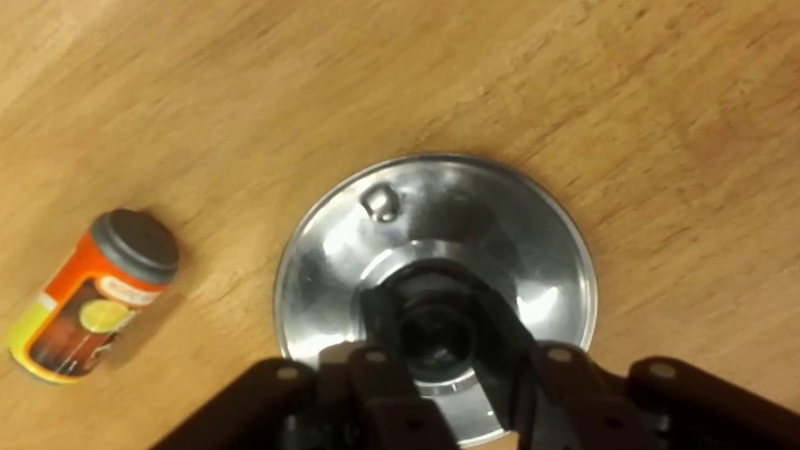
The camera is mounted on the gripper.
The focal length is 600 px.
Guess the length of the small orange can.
About 5.8 centimeters
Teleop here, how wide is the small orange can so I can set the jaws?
About 2.5 centimeters
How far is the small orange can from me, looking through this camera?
About 16.9 centimeters
